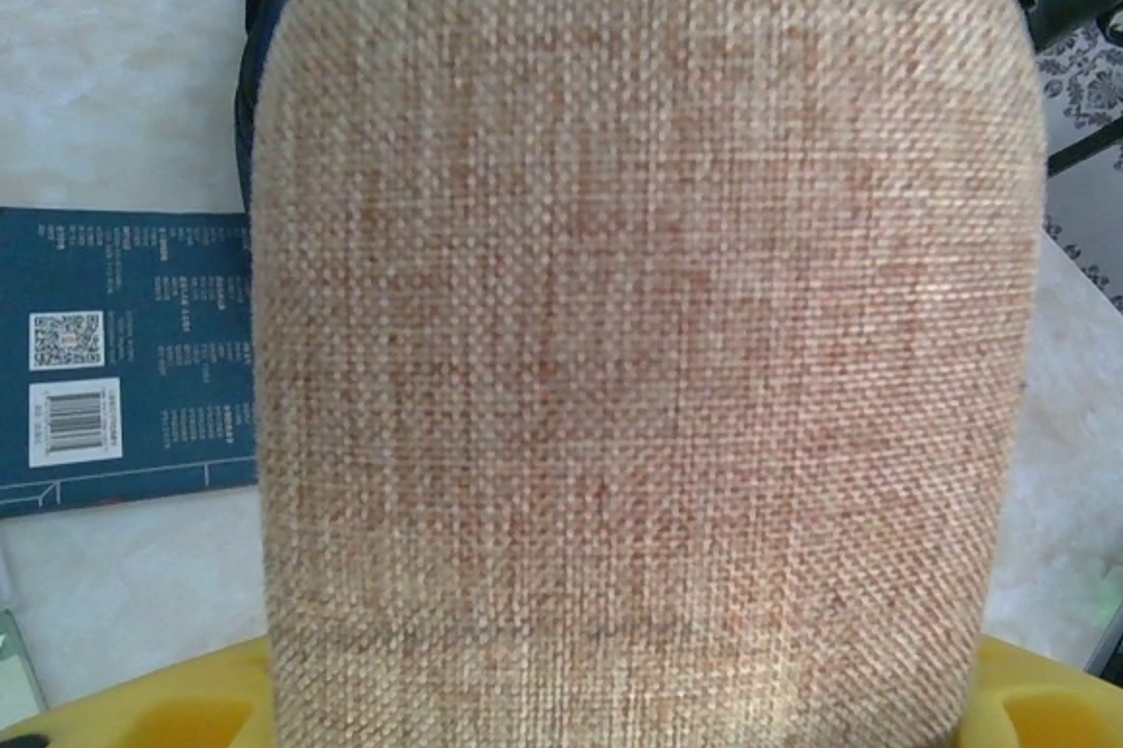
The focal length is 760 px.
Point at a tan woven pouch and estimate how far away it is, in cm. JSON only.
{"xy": [638, 358], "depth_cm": 5.4}
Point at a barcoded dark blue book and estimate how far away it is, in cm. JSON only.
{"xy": [116, 358], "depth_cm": 30.1}
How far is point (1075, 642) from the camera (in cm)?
42.6
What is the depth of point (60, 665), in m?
0.260
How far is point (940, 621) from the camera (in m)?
0.061
